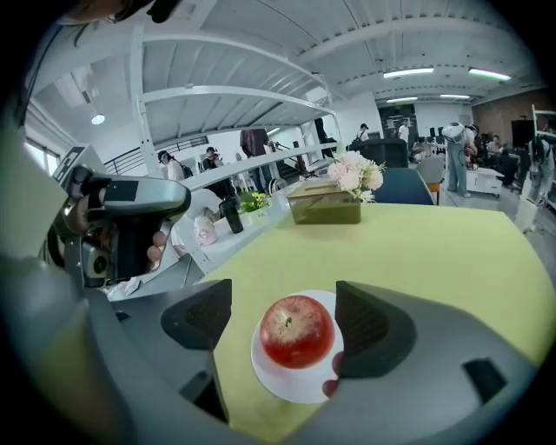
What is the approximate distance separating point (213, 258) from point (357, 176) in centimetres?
64.5

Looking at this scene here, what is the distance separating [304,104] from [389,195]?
1.048 meters

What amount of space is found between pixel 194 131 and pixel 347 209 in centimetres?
125.6

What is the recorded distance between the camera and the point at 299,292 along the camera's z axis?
209 millimetres

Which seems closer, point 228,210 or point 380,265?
point 380,265

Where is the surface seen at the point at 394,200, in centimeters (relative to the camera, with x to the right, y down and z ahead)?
(54.3, -8.9, 52.1)

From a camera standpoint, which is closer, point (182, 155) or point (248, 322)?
point (248, 322)

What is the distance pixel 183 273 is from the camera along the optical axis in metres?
1.185

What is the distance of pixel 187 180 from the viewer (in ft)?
1.520

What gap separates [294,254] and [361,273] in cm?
15.7

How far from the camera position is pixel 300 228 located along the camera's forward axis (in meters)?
0.420

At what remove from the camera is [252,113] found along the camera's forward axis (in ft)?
3.150

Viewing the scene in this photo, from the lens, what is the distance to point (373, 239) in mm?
269

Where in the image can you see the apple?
[296,331]

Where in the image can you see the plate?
(287, 384)

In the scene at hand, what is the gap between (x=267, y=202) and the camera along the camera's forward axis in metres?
0.810

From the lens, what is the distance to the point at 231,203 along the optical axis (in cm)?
70.1

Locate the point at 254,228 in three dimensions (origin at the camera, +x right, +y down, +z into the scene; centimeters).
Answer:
(-16.4, 5.5, 76.6)

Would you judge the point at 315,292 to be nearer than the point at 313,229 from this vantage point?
Yes
